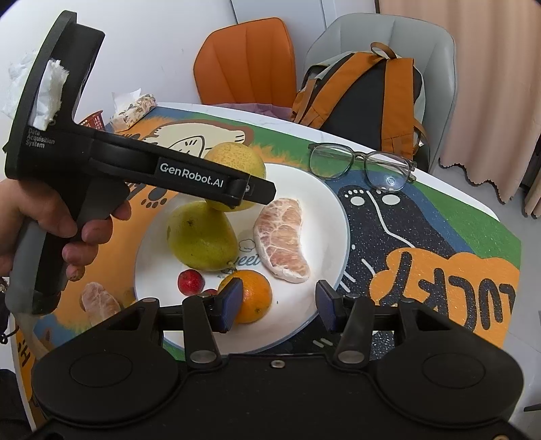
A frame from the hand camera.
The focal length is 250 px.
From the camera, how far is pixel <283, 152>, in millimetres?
From the lens, pixel <283, 152> is about 356 mm away.

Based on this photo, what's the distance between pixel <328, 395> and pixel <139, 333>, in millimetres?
The distance separating pixel <328, 395> and pixel <139, 333> is roughly 54 mm.

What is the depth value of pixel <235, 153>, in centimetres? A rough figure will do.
Pixel <235, 153> is at a depth of 19 cm.

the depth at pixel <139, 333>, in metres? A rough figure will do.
Pixel <139, 333> sits 0.06 m from the camera.

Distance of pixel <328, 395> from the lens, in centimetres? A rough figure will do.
The estimated depth of pixel <328, 395> from the camera is 4 cm.

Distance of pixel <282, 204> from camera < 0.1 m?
No.

